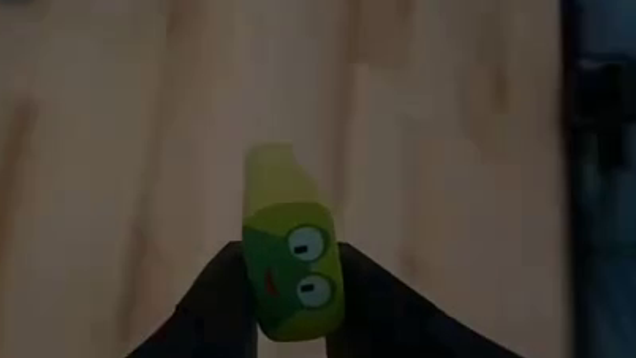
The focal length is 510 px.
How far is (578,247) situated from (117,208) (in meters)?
0.350

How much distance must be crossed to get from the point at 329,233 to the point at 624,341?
1.408 feet

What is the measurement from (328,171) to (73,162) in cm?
16.7

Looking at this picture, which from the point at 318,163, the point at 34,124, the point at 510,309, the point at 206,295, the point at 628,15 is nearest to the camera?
the point at 206,295

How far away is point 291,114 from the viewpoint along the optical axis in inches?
14.06

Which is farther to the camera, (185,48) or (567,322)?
(567,322)

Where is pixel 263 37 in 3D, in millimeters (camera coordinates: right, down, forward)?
(-39, -100, 360)

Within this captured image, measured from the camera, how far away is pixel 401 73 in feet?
1.314

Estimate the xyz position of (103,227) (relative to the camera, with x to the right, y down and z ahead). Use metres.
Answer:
(-0.128, 0.029, 0.292)

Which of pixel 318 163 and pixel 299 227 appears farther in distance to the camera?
pixel 318 163

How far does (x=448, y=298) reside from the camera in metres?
0.375

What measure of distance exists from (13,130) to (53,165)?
31 mm

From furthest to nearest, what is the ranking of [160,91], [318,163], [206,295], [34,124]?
[318,163], [160,91], [34,124], [206,295]

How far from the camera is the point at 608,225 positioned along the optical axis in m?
0.450

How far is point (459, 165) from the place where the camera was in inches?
15.88

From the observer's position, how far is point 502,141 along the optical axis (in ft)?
1.394

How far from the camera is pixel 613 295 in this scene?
435 mm

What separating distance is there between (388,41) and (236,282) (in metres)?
0.346

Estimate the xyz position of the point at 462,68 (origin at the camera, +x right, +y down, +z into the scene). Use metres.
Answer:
(0.113, -0.087, 0.425)

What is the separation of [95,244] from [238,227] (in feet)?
0.289

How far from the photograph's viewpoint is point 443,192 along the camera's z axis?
1.288 ft

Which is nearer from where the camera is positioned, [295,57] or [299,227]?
[299,227]

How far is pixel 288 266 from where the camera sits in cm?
8.5
